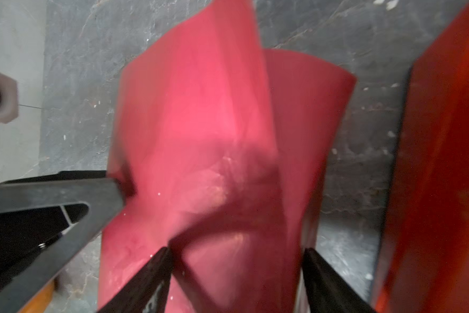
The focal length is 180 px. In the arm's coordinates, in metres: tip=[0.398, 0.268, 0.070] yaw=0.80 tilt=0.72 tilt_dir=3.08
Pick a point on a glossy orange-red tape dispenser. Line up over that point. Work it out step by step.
Glossy orange-red tape dispenser: at (449, 159)
Spot straight below the gripper: (272, 223)
Offset right in the image ≈ 0.081 m
Offset up in the image ≈ 0.045 m
Image right, in the arm's axes = (cos(yaw), sin(yaw)) = (cos(0.80), sin(0.80)) = (0.697, 0.717)
Image up, in the arm's axes = (-sin(yaw), cos(yaw)) = (-0.717, 0.697)
Move = offset right · image right + offset up · image up = 0.081 · (0.697, 0.717) + 0.045 · (-0.717, 0.697) = (0.024, 0.089) m
New position = tip + move = (0.398, 0.268) + (0.024, 0.089) = (0.422, 0.357) m
Distance to move = √(0.024² + 0.089²) = 0.092 m
Lined up already (within 0.02 m)? 0.092 ≥ 0.02, so no
